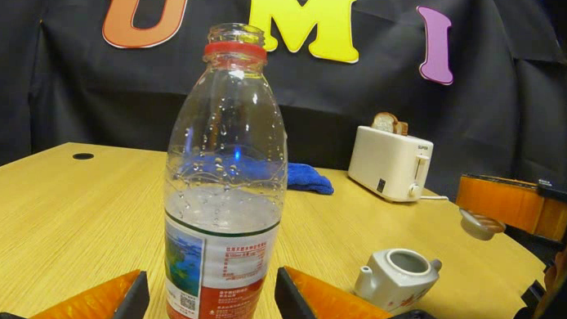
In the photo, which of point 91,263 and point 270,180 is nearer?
point 270,180

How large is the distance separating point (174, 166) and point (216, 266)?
53 millimetres

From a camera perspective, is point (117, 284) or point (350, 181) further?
point (350, 181)

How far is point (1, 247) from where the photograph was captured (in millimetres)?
124

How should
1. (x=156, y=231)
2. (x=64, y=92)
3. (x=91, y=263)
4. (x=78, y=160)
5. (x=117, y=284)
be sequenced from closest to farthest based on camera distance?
(x=117, y=284)
(x=91, y=263)
(x=156, y=231)
(x=78, y=160)
(x=64, y=92)

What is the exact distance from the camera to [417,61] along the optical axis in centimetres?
70.6

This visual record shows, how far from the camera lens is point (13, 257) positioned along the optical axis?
12.4cm

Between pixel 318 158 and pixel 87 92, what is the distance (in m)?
0.695

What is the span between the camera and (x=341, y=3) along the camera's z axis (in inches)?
24.72

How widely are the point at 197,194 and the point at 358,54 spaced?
716mm

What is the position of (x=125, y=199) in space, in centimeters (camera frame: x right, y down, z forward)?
(-22.3, 6.4, 31.9)

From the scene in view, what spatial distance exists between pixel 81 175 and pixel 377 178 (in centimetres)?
60.3

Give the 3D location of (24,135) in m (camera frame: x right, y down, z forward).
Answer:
(-0.756, -0.099, 0.491)

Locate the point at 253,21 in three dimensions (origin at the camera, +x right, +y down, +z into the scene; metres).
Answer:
(-0.055, -0.413, 0.603)

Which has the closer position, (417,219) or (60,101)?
(417,219)

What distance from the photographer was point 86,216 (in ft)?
0.791

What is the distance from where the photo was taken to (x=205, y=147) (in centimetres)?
9.8

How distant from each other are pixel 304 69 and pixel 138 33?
0.473 m

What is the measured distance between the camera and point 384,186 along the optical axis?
0.535 m

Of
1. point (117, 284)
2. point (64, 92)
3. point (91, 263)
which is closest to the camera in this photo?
point (117, 284)

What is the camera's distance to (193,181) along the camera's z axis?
0.322 feet

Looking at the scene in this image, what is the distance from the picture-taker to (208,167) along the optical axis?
0.098 meters

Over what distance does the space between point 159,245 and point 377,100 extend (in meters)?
0.686
